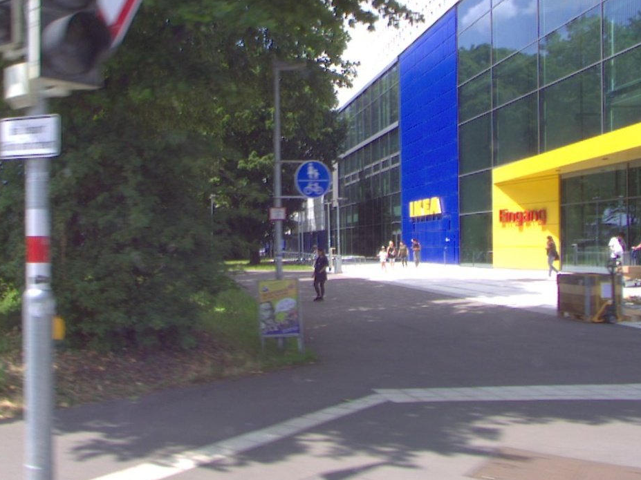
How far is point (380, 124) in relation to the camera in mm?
58023

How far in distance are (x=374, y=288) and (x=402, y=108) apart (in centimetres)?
2849

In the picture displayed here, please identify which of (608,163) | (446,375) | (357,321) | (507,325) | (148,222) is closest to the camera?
(148,222)

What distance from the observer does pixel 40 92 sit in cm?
889

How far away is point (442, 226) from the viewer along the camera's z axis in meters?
44.5

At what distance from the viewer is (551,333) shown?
13.4 metres

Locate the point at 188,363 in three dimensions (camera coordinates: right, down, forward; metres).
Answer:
(-1.75, 1.57, 8.82)

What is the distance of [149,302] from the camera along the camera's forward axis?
8.65 m

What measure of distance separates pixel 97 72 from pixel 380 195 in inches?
2149

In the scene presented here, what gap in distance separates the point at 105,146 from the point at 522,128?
4922 cm

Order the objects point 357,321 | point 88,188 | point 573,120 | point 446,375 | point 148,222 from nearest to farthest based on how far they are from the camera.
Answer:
point 148,222 → point 88,188 → point 446,375 → point 357,321 → point 573,120

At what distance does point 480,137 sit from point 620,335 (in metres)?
43.4

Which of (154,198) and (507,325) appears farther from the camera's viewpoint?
(507,325)

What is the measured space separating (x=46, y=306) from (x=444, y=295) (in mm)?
15410

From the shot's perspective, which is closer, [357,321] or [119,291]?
[119,291]

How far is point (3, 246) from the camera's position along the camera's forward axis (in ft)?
27.5

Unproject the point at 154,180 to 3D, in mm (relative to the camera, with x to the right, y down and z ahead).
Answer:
(-2255, -771, 9007)

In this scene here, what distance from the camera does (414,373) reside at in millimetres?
9319

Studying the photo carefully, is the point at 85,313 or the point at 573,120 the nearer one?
the point at 85,313

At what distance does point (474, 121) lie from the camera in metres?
53.8

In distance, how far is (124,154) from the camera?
9142 mm

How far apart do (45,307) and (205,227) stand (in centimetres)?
242

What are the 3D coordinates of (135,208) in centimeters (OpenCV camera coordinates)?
(-225, -36, 805)
